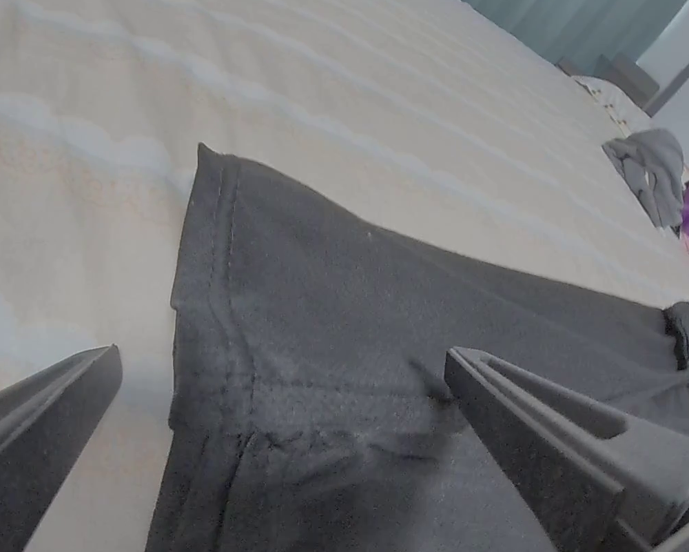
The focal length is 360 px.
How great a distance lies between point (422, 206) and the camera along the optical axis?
7.76 inches

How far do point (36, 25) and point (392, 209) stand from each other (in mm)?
217

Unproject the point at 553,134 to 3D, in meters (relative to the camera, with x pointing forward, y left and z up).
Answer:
(0.449, -0.303, 0.181)

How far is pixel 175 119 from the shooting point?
0.13m

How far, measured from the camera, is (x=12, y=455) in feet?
0.15

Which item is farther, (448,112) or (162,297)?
(448,112)

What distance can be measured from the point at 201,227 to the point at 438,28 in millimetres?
555

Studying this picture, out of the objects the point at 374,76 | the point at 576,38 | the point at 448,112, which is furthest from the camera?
the point at 576,38

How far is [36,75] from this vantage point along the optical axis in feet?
0.34

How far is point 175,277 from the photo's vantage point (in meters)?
0.11

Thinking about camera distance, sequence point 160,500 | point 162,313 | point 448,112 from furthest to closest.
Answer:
point 448,112 → point 162,313 → point 160,500

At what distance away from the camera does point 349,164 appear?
183 millimetres

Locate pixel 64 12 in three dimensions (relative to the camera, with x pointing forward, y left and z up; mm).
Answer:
(124, 156, 141)

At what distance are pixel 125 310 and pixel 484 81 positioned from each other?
1.576 feet

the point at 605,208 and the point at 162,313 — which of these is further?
the point at 605,208

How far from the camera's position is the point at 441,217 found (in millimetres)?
201

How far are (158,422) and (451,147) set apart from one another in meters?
0.25

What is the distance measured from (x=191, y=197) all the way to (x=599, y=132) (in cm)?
95.0

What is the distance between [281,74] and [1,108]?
6.18 inches

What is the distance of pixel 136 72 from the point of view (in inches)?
5.26

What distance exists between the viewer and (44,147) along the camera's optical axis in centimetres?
9.6

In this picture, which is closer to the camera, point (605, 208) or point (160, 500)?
point (160, 500)

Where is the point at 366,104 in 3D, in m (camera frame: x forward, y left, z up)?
(0.224, -0.017, 0.114)
